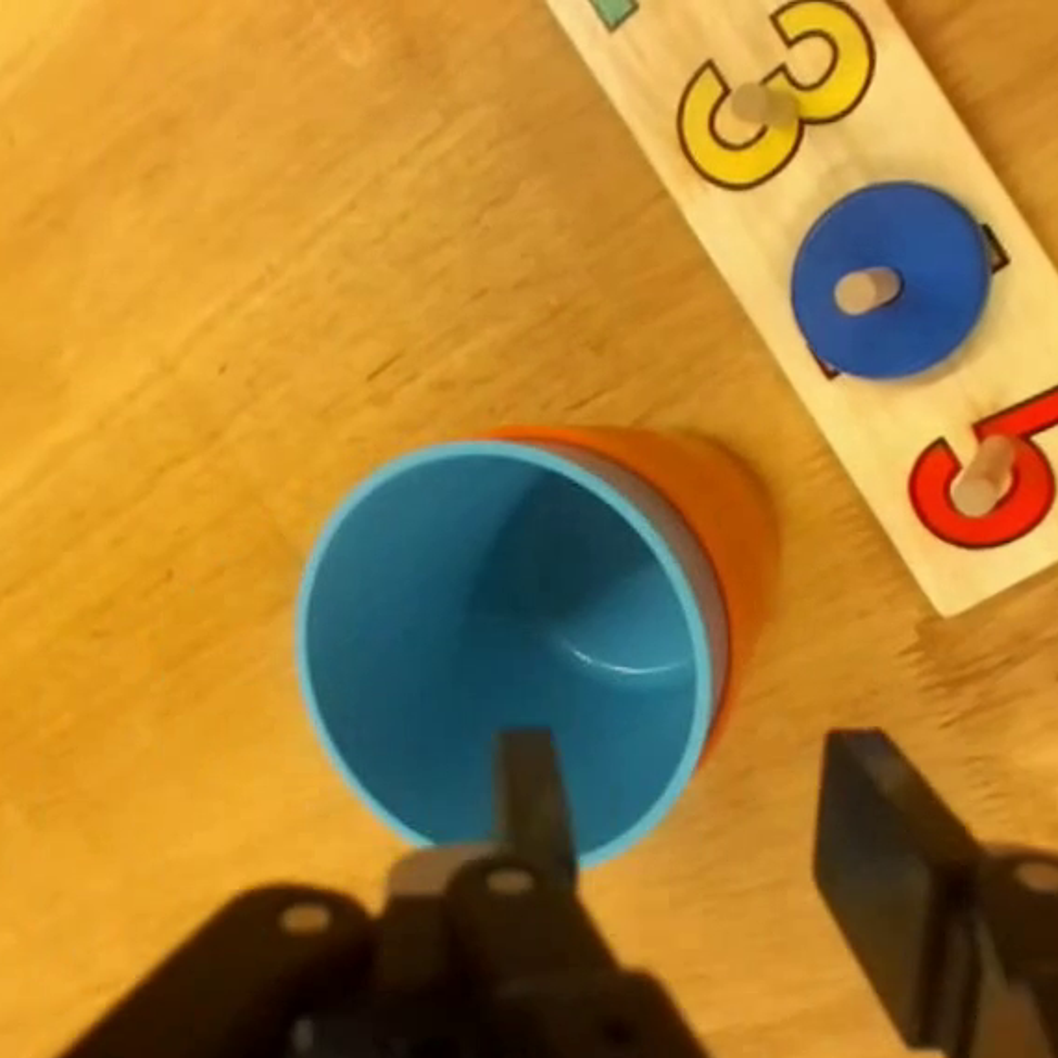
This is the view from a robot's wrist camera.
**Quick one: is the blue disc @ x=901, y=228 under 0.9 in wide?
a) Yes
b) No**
b) No

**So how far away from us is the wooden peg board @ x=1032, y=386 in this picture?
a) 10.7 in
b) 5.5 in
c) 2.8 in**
a) 10.7 in

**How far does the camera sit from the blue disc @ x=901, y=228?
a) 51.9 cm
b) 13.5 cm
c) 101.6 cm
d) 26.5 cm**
d) 26.5 cm

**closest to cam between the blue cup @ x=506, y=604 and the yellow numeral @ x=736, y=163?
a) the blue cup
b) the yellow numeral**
b) the yellow numeral

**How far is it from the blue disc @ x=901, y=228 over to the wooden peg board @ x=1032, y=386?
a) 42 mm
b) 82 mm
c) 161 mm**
a) 42 mm

